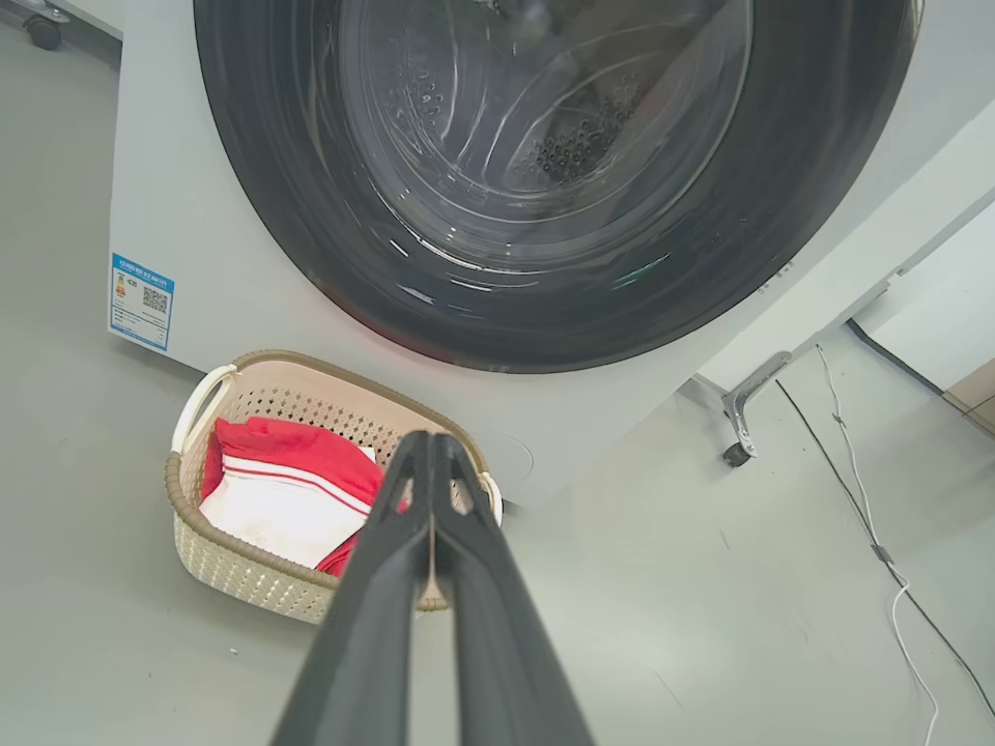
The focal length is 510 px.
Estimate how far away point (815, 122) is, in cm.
32.5
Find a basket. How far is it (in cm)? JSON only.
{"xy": [286, 386], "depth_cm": 52.7}
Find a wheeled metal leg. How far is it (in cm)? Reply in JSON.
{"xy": [742, 452], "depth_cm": 113.2}
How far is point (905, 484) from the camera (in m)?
1.702
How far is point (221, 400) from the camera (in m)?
0.455
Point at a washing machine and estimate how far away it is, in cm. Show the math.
Position in the image: (465, 195)
Opposite edges: (111, 252), (795, 252)
Apparent span = 795 - 111 = 684 px
True span ~ 60.6 cm
Distance = focal length * true span / apparent span = 510 * 60.6 / 684 = 45.2 cm
